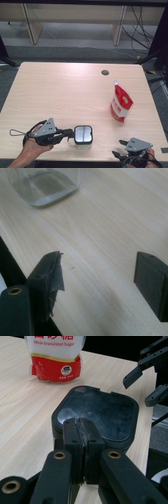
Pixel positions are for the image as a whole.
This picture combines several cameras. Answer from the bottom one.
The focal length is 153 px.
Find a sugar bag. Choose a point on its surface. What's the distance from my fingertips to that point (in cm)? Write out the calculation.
Where the fingertips would meet: pixel (78, 430), depth ≈ 11.4 cm
Sugar bag: pixel (55, 357), depth ≈ 29.3 cm
Ahead = object depth - fingertip depth = 29.3 - 11.4 = 17.9 cm
Right of the fingertips ≈ -2.8 cm
Down from the fingertips ≈ -12.9 cm
Distance = √(ahead² + right² + down²) = √(17.9² + (-2.8)² + (-12.9)²) = 22.2 cm
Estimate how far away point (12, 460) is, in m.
0.204
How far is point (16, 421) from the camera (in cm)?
25.8
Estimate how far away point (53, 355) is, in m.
0.291
